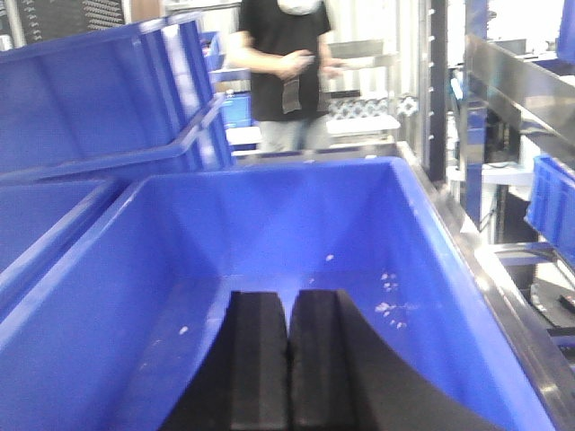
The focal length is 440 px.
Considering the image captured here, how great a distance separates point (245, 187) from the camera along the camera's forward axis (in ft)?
1.948

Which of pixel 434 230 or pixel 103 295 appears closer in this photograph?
pixel 434 230

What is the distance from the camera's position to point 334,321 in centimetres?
9.8

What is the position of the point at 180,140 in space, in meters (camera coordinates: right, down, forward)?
(-0.151, -0.086, 0.630)

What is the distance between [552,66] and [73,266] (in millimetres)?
753

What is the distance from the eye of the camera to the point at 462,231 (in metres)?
0.719

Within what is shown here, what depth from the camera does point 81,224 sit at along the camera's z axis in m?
0.515

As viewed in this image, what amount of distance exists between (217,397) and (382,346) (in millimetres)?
34

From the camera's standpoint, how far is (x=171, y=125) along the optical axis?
2.080ft

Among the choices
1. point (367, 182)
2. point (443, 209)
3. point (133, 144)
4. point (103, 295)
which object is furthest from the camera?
point (443, 209)

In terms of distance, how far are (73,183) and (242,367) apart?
597 millimetres

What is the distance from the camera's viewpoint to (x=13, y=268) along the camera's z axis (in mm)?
408

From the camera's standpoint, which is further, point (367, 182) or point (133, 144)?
point (133, 144)

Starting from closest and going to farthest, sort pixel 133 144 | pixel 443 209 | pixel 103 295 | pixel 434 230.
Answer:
pixel 434 230, pixel 103 295, pixel 133 144, pixel 443 209

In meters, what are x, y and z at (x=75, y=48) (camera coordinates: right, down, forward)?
(-0.267, -0.193, 0.567)

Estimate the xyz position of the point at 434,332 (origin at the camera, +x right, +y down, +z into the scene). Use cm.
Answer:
(12.6, 11.4, 38.5)

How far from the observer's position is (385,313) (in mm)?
550

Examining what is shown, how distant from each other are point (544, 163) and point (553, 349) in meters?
0.666

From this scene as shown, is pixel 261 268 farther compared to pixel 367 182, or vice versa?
pixel 261 268

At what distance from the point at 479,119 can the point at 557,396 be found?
565mm

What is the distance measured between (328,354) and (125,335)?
1.496 ft

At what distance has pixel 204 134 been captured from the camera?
2.412ft

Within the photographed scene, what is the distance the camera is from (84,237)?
1.480 feet
